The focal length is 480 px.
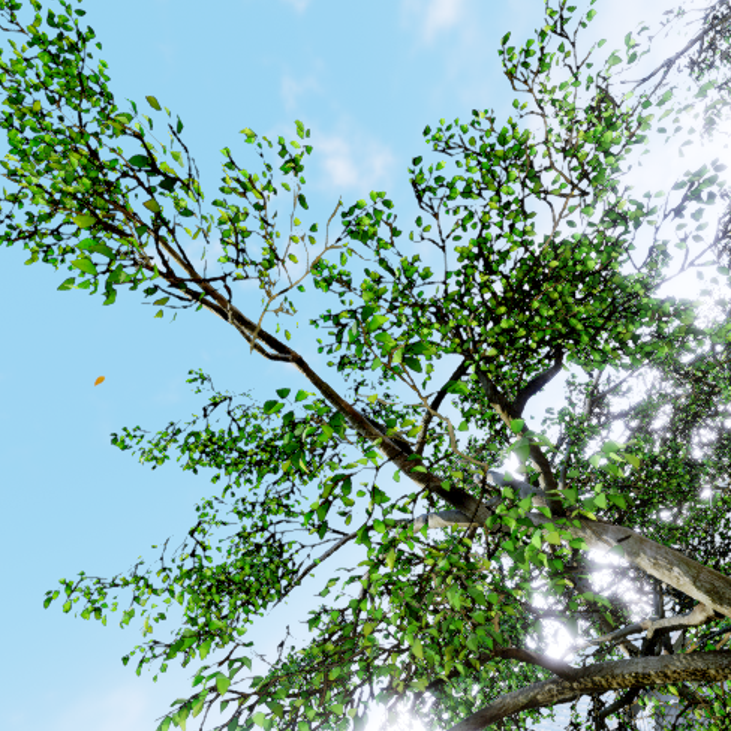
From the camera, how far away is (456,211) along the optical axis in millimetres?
8114

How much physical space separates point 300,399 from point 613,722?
28792 mm

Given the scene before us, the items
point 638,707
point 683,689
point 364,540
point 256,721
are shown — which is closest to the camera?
point 256,721

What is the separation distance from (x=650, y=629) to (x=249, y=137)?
7.72 metres

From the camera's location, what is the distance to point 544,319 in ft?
21.9

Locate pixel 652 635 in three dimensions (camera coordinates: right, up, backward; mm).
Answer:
(3616, -3448, -6126)

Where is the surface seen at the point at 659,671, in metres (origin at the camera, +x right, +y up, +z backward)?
(3.16, -3.32, -5.20)

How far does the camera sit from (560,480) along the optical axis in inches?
640

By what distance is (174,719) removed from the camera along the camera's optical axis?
10.2ft

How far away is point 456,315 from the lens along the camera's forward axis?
6.38m

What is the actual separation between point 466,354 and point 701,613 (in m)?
4.15

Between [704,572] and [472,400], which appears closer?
[704,572]

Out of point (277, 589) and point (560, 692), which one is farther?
point (277, 589)

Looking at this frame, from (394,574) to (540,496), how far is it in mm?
4522

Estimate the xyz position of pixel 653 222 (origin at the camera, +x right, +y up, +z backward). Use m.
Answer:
(3.65, 1.80, -6.50)

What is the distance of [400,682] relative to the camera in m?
3.29

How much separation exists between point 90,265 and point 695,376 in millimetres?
11623

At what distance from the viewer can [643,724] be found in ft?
69.5

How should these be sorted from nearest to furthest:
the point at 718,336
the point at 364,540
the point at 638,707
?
1. the point at 364,540
2. the point at 718,336
3. the point at 638,707

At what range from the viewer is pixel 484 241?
253 inches

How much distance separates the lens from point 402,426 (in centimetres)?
307

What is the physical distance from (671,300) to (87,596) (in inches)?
350
